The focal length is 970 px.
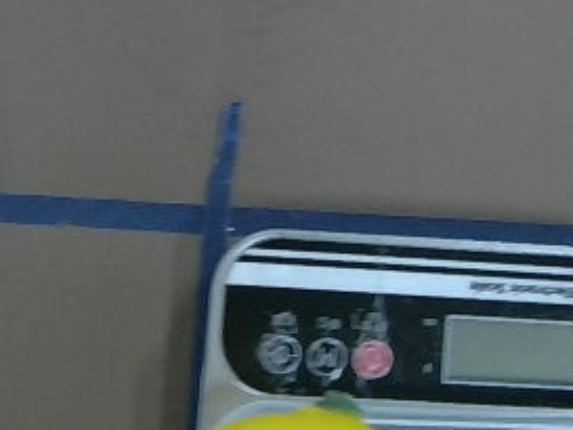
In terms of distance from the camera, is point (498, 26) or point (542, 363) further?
point (498, 26)

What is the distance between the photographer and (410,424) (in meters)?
0.31

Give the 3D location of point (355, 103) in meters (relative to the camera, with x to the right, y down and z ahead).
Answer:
(0.024, -0.038, 0.332)

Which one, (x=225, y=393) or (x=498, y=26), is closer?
(x=225, y=393)

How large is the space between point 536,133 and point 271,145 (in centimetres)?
9.2

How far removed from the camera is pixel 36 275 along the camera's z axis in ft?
1.05

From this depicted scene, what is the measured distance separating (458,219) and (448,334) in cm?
4.5

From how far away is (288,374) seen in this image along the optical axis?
0.30 m

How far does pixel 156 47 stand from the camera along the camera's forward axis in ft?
1.06

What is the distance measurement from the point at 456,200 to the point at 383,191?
2.6 centimetres

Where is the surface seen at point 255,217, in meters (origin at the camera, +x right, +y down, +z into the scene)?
(-0.011, 0.001, 0.328)

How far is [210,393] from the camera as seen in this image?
0.30m

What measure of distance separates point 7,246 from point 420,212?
13.9 cm

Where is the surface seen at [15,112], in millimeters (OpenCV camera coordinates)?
(-89, -34, 318)

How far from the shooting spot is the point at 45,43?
0.32m

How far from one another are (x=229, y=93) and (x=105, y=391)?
0.350ft

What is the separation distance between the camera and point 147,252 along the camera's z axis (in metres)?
0.32

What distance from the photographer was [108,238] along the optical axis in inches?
12.67

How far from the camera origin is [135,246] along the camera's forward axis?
1.059 feet

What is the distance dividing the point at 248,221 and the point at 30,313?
7.8 cm
